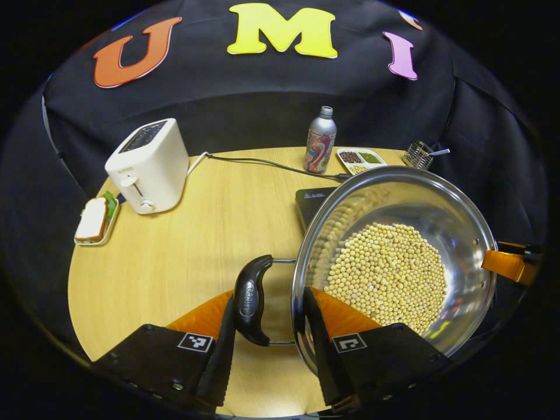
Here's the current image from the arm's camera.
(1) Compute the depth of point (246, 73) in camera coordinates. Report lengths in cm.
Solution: 32.0 cm
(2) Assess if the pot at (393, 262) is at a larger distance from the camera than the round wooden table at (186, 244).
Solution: nope
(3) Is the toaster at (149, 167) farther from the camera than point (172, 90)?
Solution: nope
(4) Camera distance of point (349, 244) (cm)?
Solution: 20.5 cm
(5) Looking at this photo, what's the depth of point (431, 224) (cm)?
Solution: 19.5 cm
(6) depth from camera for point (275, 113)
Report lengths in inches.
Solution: 16.6 in
